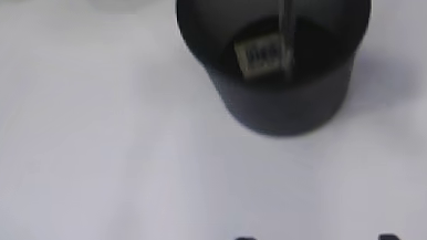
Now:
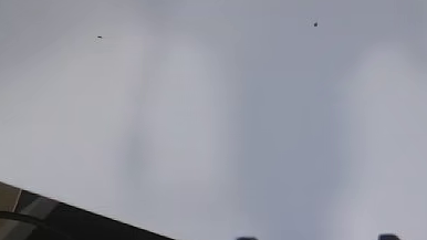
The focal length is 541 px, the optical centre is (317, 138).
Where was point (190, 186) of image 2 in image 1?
out of view
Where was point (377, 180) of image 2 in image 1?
out of view
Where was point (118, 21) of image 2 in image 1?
out of view
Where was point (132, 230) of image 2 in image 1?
out of view
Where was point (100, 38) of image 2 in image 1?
out of view
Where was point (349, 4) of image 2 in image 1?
out of view
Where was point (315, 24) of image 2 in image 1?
out of view
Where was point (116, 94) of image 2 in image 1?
out of view
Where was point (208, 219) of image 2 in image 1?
out of view
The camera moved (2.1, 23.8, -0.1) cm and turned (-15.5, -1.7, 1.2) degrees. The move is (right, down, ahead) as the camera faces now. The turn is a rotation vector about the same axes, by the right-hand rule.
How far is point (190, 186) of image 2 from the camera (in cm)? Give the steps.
In image 1: out of view, so can't triangulate
Depth ~ 33.5 cm
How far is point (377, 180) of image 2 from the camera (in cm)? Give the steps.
In image 1: out of view, so can't triangulate
Depth ~ 33.0 cm
